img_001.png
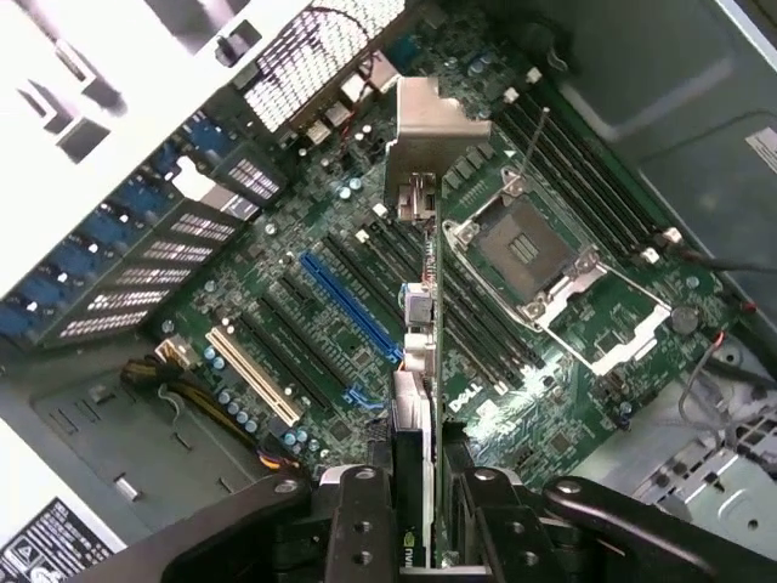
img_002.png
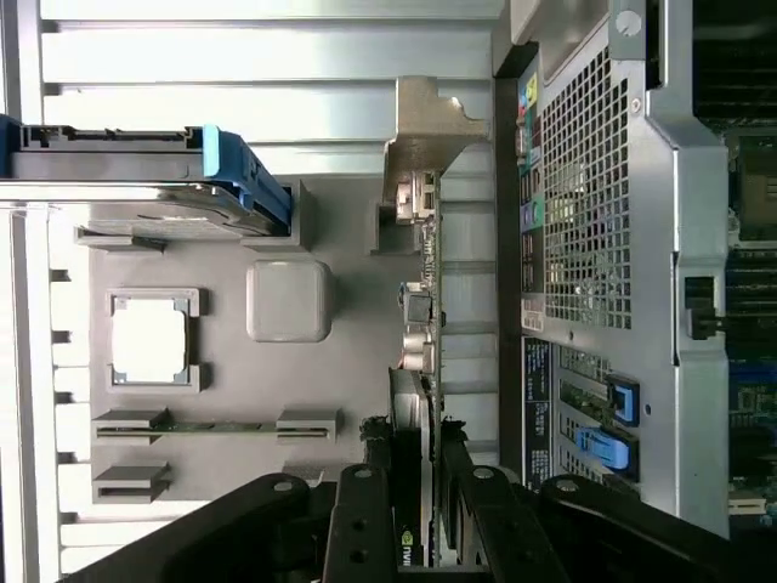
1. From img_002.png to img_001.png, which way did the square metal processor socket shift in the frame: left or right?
right
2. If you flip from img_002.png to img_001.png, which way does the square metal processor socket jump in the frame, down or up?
up
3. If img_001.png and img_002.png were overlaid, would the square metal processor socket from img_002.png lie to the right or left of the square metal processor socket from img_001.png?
left
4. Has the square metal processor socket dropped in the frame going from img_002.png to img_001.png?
no
